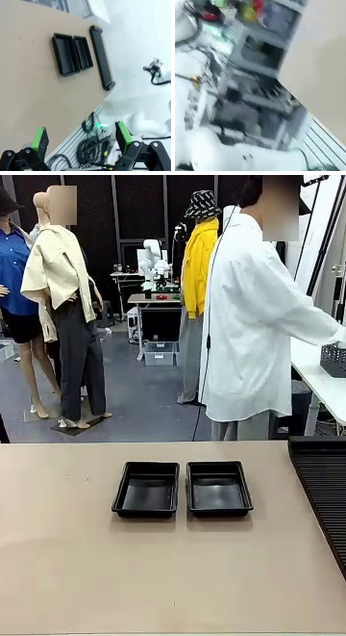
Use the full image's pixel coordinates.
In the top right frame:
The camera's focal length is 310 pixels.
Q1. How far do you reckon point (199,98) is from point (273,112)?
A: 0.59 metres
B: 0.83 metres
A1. B

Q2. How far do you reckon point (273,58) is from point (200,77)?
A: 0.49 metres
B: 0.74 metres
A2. B

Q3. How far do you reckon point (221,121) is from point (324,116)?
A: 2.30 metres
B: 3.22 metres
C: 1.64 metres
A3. A

